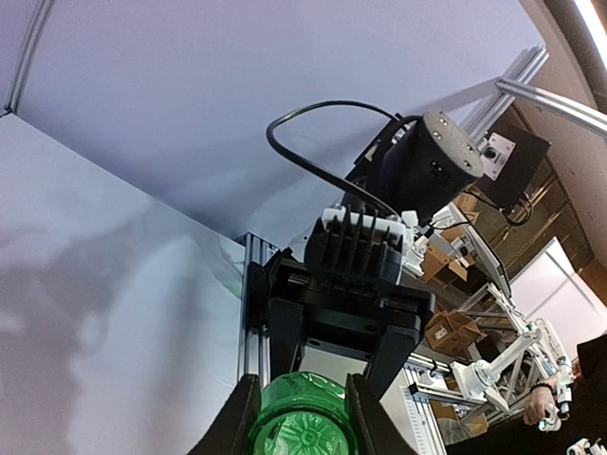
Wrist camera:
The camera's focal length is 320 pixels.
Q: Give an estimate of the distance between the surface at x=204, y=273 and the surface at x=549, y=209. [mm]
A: around 5330 millimeters
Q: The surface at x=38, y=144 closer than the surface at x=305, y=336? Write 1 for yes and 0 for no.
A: 0
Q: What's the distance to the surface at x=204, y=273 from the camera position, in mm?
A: around 628 millimeters
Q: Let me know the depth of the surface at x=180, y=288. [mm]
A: around 558 millimeters
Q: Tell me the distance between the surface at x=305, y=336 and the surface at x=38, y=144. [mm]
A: around 715 millimeters
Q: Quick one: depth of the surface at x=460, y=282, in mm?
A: around 3939 millimeters
